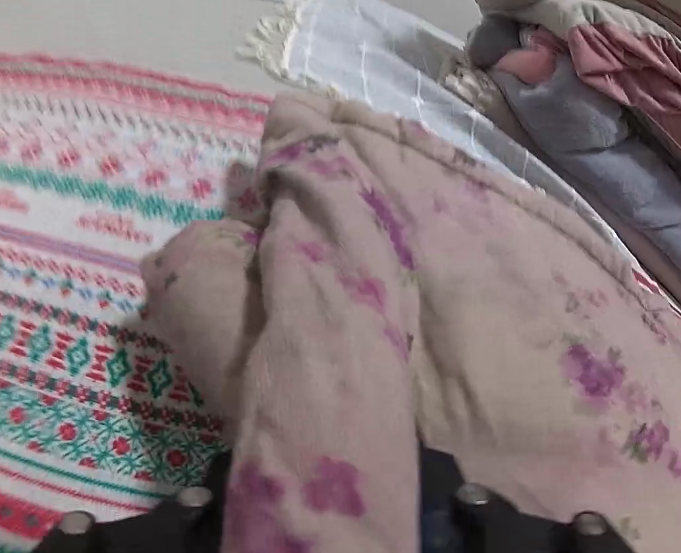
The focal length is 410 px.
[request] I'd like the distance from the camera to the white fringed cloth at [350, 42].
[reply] It's about 50.6 cm away.
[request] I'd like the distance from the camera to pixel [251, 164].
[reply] It's about 24.9 cm away.
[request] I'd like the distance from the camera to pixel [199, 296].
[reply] It's about 12.0 cm away.
